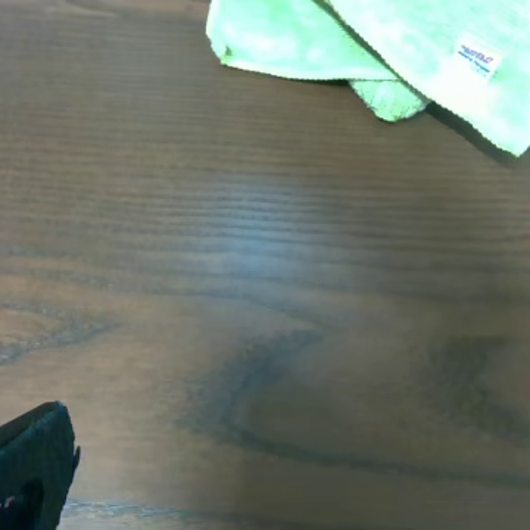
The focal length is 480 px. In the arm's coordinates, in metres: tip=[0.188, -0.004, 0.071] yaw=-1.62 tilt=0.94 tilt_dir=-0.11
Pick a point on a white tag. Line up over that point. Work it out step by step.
White tag: pixel (473, 53)
Going straight down, the gripper lands at: (274, 476)
Error right in the image ≈ 0.082 m
Error up in the image ≈ 0.172 m
Image right, in the arm's axes = (cos(yaw), sin(yaw)) = (cos(-1.62), sin(-1.62)) = (-0.049, -0.999)
Image up, in the arm's axes = (-sin(yaw), cos(yaw)) = (0.999, -0.049)
Move = error right * image right + error up * image up = 0.082 * (-0.049, -0.999) + 0.172 * (0.999, -0.049) = (0.168, -0.090) m
Goal = tip + move = (0.188, -0.004) + (0.168, -0.090) = (0.356, -0.094) m
Length of the move = sqrt(0.168^2 + (-0.090)^2) = 0.191 m
Lined up before the move (within 0.02 m)? 0.191 >= 0.02, so no
